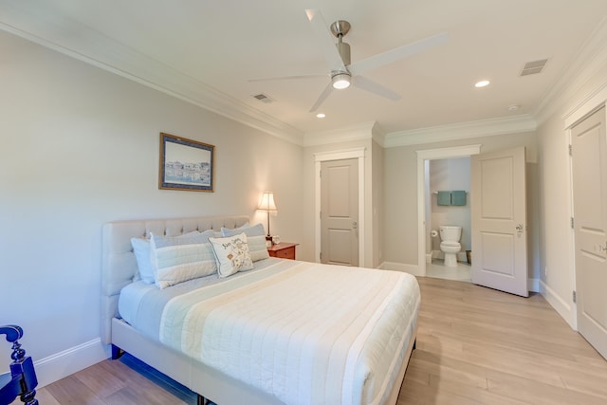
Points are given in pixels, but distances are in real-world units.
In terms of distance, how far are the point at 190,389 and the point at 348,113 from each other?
3511mm

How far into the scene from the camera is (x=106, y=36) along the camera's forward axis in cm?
211

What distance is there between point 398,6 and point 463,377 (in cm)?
267

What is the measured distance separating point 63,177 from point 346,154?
3624 mm

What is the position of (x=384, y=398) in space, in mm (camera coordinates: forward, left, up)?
(1254, -381, -922)

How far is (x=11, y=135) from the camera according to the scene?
5.82 feet

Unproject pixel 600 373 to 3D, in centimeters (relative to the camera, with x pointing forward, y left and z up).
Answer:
(202, -224, -129)

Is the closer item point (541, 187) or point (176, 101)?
point (176, 101)

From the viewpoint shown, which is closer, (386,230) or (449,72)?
(449,72)

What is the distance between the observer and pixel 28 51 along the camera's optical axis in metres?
1.85

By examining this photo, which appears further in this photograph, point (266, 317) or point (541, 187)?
point (541, 187)

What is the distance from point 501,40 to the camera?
2139 mm

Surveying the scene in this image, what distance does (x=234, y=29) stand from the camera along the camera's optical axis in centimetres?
203

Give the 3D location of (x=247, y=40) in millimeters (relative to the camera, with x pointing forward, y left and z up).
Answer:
(2150, 454, 1306)

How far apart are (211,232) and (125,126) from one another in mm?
1205

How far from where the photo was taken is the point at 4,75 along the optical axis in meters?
1.75

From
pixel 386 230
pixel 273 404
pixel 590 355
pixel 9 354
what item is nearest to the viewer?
pixel 273 404

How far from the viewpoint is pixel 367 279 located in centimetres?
221

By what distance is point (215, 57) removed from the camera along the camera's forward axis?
241cm

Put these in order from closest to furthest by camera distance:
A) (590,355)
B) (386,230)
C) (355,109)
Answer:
(590,355) < (355,109) < (386,230)

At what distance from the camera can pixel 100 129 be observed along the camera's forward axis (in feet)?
7.21

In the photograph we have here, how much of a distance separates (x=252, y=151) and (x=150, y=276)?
2.18 metres

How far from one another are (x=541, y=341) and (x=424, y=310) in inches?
41.6
